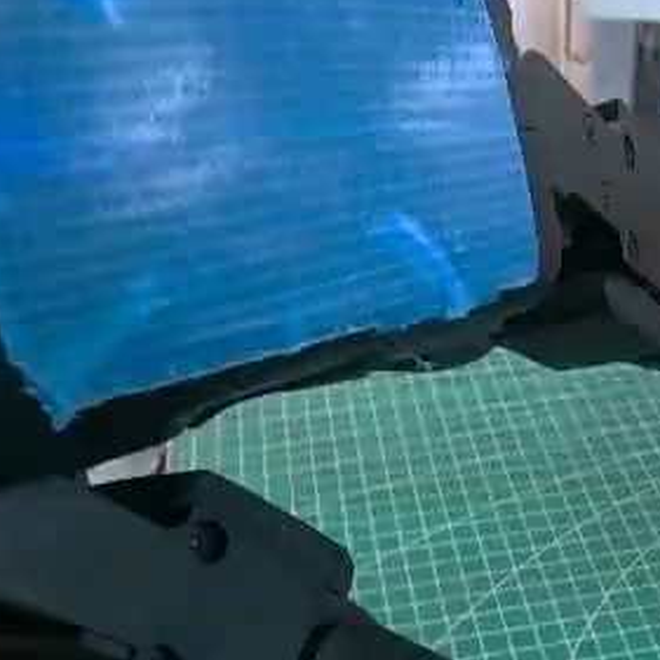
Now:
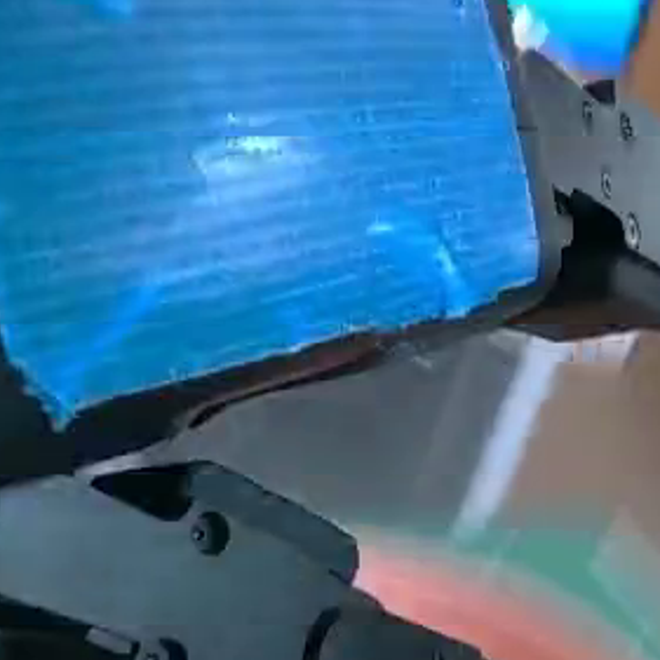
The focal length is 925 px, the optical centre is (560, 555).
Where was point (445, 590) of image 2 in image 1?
out of view
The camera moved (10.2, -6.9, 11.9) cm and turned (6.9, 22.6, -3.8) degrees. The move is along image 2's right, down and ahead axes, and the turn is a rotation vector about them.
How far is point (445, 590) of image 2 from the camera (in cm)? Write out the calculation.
Same point in image 1: out of view, so can't triangulate
Depth by eye ~ 29.3 cm
